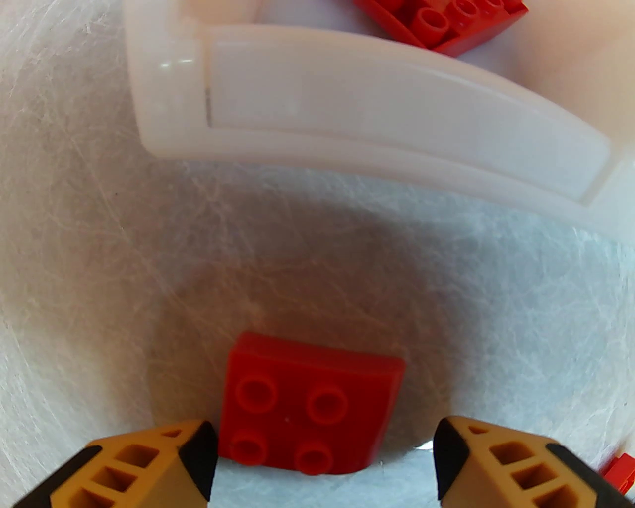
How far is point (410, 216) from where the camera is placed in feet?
0.30

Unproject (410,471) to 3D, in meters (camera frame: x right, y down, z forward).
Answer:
(0.033, 0.073, 0.097)

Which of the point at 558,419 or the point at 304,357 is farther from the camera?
the point at 558,419

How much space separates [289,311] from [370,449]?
4.5cm

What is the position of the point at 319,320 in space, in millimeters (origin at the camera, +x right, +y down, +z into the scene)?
(1, 15, 93)

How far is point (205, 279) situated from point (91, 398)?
0.07 m

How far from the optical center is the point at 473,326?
96mm

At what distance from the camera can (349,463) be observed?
0.249 ft

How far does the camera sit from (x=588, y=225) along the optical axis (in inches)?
2.62

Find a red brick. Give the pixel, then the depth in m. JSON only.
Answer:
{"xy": [310, 401], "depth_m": 0.070}

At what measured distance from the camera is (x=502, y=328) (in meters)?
0.10

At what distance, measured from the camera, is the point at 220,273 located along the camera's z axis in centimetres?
9.0

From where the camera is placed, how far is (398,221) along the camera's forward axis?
0.304 ft

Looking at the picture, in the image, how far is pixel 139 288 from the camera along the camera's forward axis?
0.09 metres

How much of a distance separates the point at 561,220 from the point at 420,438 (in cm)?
8.1

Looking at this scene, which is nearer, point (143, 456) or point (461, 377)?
point (143, 456)

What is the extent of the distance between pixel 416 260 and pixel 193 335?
6.8 cm
